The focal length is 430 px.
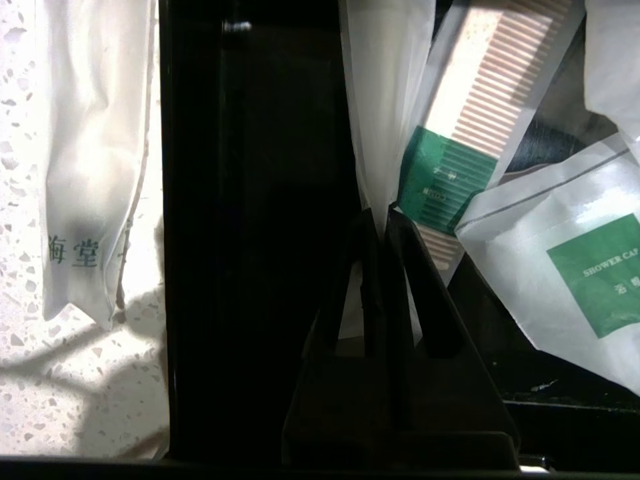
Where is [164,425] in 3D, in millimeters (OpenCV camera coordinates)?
(-66, 78, 186)

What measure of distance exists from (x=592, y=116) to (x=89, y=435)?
23.0 cm

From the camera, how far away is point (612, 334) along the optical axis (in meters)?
0.116

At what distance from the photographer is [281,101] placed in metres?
0.145

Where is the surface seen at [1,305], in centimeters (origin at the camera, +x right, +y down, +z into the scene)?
(-12.6, 2.6, 17.6)

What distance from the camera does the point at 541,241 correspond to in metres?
0.126

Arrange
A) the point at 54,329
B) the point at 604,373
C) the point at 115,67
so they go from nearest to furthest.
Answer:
1. the point at 604,373
2. the point at 115,67
3. the point at 54,329

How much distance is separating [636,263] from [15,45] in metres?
0.211

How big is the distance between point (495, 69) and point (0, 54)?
16.6 cm

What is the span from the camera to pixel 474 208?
13.7 centimetres

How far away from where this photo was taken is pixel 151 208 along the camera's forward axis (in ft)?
0.536

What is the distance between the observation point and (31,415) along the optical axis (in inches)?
7.36

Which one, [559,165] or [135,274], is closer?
[559,165]

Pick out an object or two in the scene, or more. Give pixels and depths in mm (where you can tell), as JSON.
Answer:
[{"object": "long white packet", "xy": [383, 100]}, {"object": "shower cap packet", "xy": [603, 280], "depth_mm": 118}, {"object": "comb packet", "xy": [483, 113], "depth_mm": 133}]

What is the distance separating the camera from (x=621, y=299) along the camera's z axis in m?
0.115

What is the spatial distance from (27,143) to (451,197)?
0.497 feet

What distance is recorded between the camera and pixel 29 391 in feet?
0.605

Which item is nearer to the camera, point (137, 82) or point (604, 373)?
point (604, 373)
